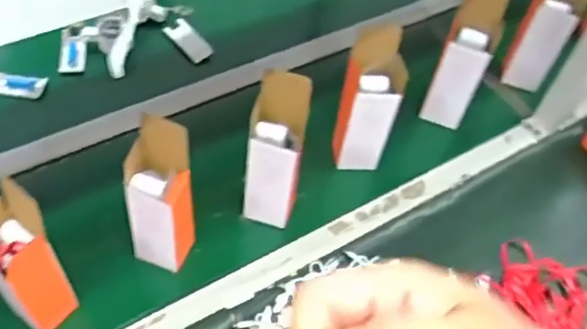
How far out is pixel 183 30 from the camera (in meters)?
1.065

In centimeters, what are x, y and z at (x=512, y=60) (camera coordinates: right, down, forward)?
(39.2, -18.7, 107.4)

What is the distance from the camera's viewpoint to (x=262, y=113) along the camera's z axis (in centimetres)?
75.2

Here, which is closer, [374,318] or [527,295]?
[374,318]

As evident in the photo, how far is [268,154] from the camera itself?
755mm

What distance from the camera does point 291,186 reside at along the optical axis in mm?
798

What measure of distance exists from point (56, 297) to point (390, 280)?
55.4cm

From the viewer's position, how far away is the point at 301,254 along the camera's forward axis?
84.0 centimetres

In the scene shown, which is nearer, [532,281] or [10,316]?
[10,316]

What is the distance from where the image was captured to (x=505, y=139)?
1023mm

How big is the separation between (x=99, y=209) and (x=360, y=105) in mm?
378

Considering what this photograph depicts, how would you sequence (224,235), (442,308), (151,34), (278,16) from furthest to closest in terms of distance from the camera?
(278,16) → (151,34) → (224,235) → (442,308)

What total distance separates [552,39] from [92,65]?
2.593 feet

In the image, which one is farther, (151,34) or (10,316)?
(151,34)

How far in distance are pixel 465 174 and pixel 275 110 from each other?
1.239 ft

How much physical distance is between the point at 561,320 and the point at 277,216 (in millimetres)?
400

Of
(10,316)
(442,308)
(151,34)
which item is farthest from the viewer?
(151,34)

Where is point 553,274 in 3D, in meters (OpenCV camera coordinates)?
(0.359, 0.151, 0.840)

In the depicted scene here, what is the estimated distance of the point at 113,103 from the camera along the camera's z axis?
107.5 cm

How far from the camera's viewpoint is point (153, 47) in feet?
3.620

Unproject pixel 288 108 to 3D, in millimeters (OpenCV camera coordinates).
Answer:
(-7, -70, 744)

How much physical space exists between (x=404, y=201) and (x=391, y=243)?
3.27 inches

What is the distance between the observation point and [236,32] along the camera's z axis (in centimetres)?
124.5
